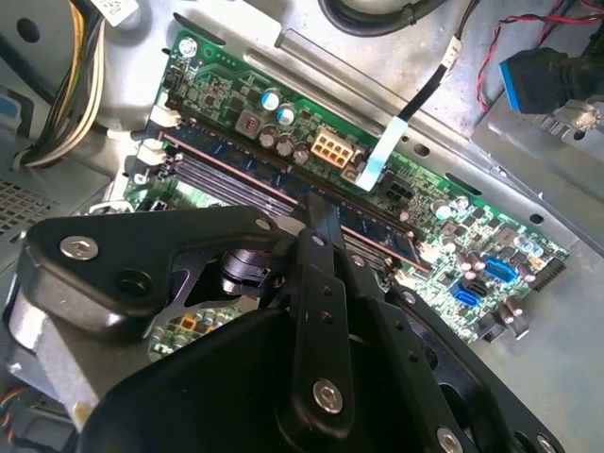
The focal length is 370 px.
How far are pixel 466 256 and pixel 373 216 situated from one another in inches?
2.66

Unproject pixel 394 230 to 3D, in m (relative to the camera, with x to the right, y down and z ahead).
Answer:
(0.049, 0.003, 0.196)

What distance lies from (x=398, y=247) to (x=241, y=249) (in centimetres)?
10.4

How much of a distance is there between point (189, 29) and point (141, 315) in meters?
0.146

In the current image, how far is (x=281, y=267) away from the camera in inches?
4.39

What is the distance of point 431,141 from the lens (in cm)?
19.7

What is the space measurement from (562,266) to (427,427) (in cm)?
20.4

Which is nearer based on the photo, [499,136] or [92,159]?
[499,136]

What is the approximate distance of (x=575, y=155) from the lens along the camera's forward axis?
127 millimetres

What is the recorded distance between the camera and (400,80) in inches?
7.33

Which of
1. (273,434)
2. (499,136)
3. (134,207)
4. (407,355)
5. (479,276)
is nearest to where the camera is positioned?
(273,434)

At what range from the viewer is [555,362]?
0.203m

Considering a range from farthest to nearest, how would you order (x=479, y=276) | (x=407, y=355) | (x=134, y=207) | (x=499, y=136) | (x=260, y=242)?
(x=479, y=276) > (x=134, y=207) > (x=499, y=136) > (x=260, y=242) > (x=407, y=355)

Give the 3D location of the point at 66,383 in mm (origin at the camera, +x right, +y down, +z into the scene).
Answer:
(-40, 27, 62)

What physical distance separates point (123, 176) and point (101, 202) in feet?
0.074

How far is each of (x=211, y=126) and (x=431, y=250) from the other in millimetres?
129

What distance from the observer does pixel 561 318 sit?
0.210 m

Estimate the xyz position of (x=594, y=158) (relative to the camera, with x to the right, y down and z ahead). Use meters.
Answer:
(0.095, -0.022, 0.120)

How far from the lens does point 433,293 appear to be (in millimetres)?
234

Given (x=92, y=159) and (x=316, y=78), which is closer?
(x=316, y=78)

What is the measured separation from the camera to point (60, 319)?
65 millimetres

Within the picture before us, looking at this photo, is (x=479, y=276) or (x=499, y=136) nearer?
(x=499, y=136)

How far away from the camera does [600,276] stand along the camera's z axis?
200mm
